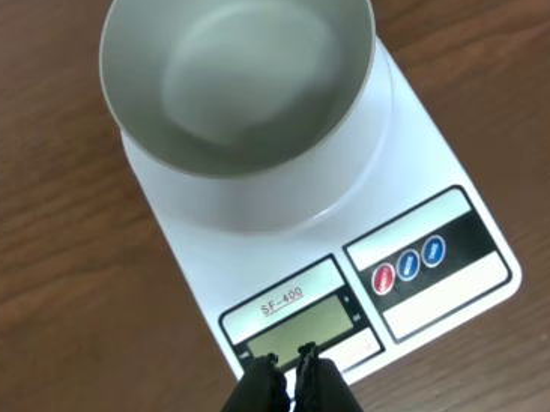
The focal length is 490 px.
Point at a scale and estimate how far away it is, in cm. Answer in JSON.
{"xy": [362, 281], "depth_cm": 24.7}
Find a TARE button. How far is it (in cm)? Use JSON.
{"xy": [433, 250], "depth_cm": 24.6}
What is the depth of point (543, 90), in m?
0.271
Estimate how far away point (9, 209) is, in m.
0.299
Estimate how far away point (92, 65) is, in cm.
30.8
